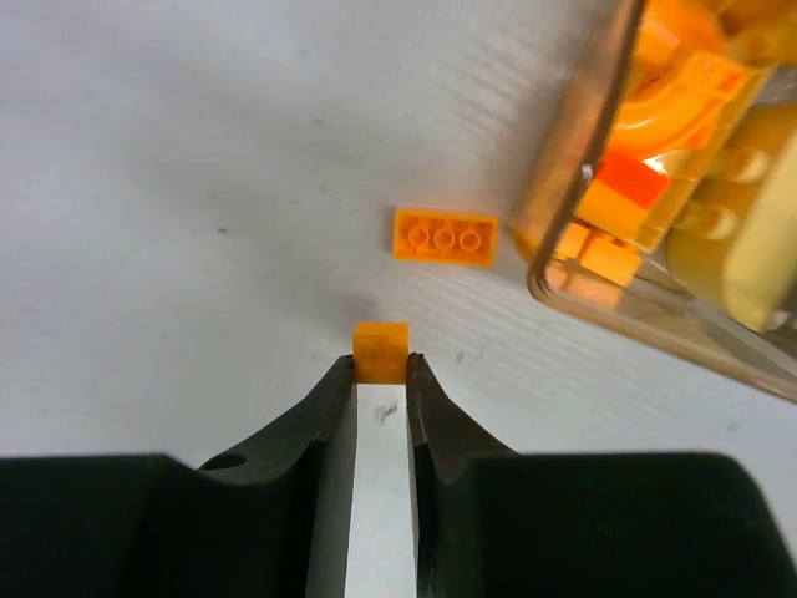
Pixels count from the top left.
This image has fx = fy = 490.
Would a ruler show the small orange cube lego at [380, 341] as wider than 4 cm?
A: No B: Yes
A: No

